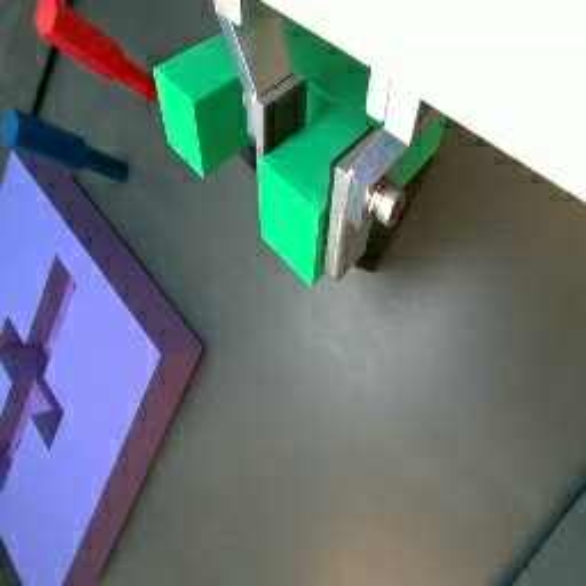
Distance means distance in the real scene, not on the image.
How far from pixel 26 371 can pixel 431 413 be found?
0.37 meters

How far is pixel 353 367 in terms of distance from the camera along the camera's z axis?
9.95 inches

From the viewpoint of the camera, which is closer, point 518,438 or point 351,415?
point 518,438

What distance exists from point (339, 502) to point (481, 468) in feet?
0.31

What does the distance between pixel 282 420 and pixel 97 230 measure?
21.3 centimetres

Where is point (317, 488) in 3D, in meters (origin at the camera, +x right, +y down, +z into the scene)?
(0.023, 0.107, 0.263)

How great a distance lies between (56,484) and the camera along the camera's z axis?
1.002 feet

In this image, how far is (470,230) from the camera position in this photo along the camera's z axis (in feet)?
0.73

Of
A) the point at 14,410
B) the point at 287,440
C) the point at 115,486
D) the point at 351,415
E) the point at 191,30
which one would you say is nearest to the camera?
the point at 351,415

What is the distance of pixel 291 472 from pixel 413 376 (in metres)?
0.11

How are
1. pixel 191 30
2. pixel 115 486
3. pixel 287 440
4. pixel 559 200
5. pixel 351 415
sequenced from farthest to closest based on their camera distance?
pixel 191 30 → pixel 115 486 → pixel 287 440 → pixel 351 415 → pixel 559 200

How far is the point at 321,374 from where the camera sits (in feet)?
0.86

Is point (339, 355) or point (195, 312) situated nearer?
point (339, 355)

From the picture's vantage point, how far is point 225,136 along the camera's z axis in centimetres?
18.2

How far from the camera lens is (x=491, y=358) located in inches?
8.54

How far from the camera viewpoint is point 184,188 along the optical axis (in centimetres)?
31.7

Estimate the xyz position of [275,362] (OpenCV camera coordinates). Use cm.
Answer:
(-0.8, 3.9, 27.8)

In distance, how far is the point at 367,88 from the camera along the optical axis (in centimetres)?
17.4

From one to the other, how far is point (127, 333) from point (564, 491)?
0.961 feet

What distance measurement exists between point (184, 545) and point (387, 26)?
33.6 centimetres

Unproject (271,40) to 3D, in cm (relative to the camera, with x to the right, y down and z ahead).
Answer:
(-0.5, -7.1, 13.1)

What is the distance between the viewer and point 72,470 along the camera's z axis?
0.30 meters

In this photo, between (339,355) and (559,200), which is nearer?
(559,200)
